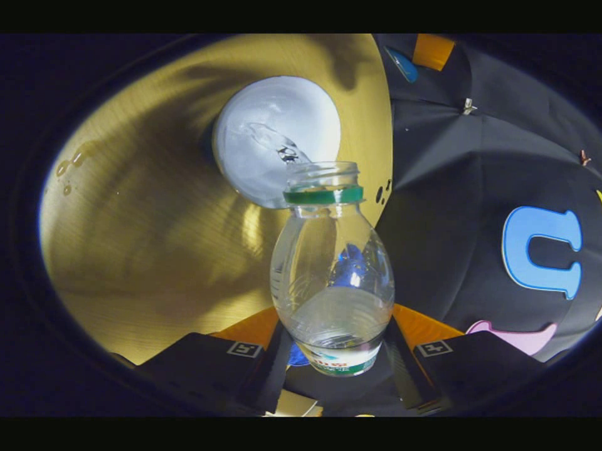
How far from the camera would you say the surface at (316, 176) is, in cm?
Its depth is about 8.1 centimeters.
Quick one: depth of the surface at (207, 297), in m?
The camera is 0.134 meters from the surface at (207, 297).
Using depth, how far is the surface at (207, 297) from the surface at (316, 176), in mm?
They're about 128 millimeters apart.
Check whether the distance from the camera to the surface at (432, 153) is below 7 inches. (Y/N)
N
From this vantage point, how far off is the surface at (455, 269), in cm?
About 36.2 centimeters from the camera.
